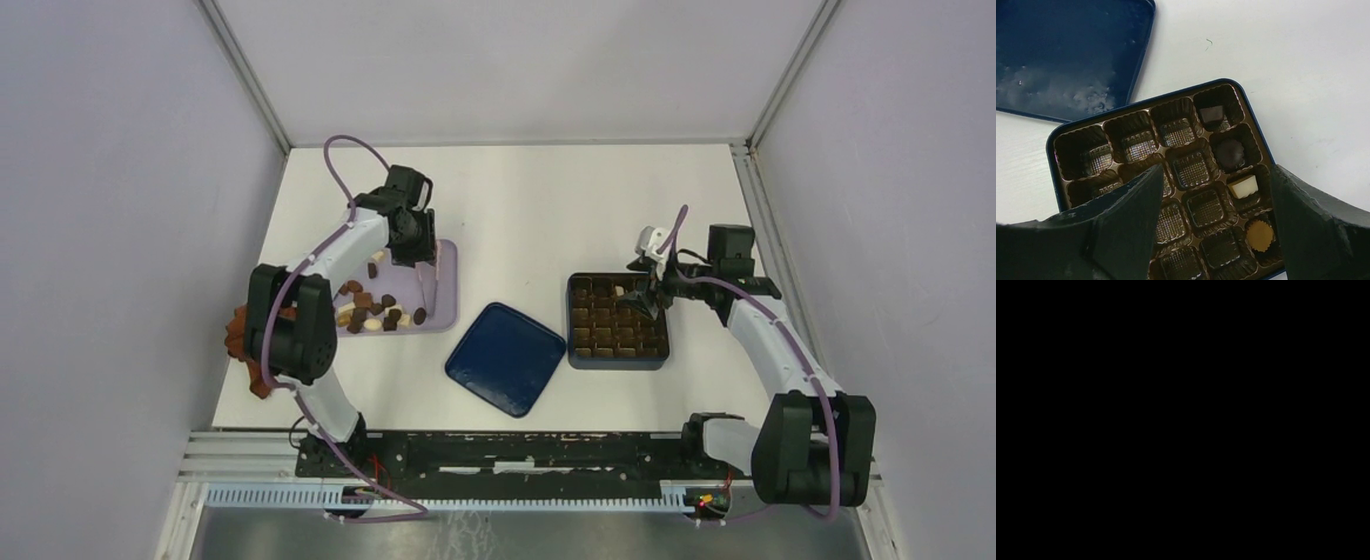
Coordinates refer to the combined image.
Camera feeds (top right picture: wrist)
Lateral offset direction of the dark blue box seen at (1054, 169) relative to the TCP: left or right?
Left.

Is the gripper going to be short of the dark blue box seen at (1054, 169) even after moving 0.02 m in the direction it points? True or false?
True.

